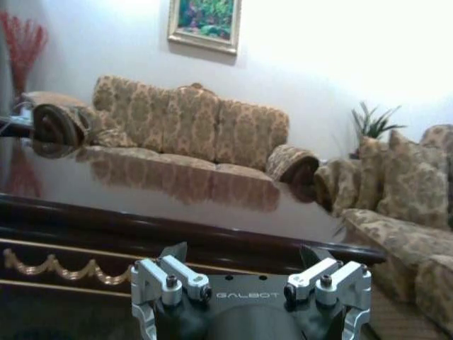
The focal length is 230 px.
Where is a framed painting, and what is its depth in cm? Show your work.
Pixel: (207, 24)
Opposite edges: (169, 23), (238, 27)
Size in the image = sqrt((238 - 169)^2 + (27 - 23)^2) = 69 px
Real size ≈ 79.2 cm
Depth = focal length * real size / size in the image = 230 * 79.2 / 69 = 264.0 cm
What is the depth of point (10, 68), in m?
2.385
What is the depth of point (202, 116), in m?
2.435
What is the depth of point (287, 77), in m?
2.744
